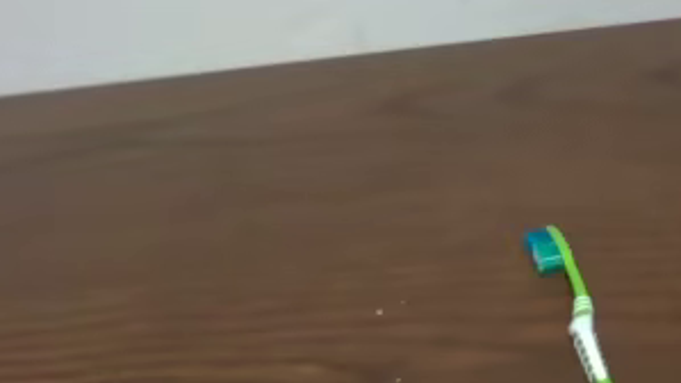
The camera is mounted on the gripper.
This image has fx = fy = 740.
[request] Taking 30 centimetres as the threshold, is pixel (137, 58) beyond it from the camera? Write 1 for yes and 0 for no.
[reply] 1
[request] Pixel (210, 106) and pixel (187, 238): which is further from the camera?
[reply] Pixel (210, 106).
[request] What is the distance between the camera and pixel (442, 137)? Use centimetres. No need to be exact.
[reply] About 49 centimetres.
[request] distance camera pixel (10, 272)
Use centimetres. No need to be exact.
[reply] About 46 centimetres.
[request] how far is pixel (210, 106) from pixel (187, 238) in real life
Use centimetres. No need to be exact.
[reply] About 17 centimetres.
